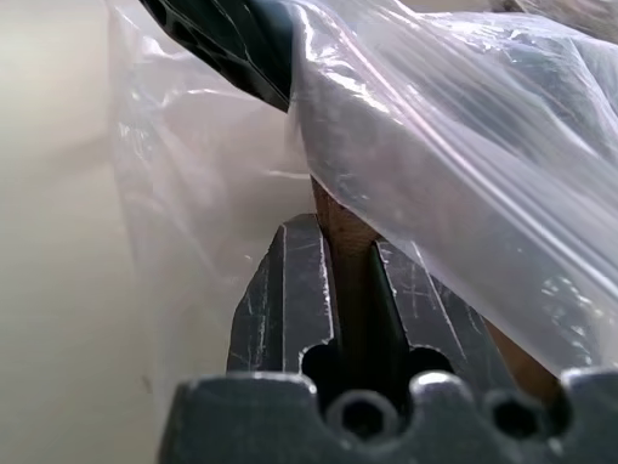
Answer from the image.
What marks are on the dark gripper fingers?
They have thin, pale scratches and scuffs.

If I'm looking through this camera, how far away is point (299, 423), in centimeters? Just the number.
5.7

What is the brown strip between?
The dark gripper fingers

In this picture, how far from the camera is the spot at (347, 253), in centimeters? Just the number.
8.5

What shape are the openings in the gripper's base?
The openings are round.

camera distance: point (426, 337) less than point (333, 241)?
yep

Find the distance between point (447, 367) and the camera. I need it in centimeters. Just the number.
6.2

